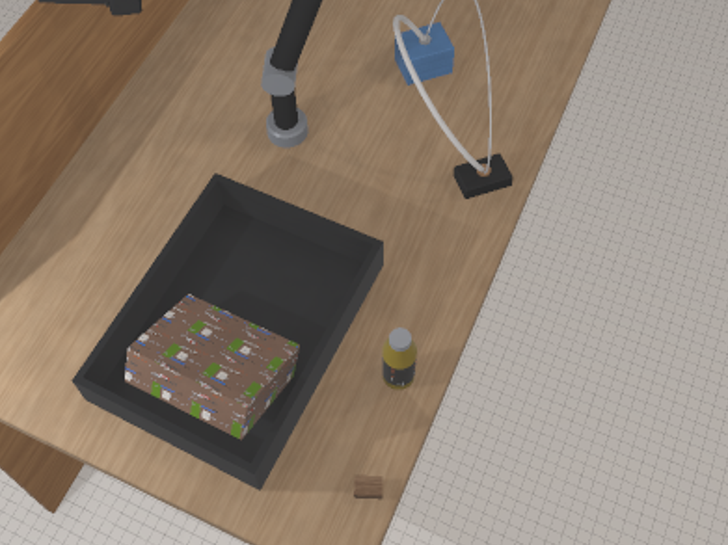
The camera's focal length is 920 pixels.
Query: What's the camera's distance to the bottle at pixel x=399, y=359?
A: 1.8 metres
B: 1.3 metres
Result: B
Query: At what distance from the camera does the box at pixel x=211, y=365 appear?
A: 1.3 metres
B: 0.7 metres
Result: A
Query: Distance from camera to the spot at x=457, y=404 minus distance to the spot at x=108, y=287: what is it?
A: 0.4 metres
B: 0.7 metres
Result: B
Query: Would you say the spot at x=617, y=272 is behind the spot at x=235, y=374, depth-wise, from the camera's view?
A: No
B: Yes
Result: B
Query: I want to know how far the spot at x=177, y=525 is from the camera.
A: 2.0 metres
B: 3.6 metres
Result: A
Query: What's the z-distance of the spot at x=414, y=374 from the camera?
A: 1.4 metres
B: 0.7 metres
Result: A
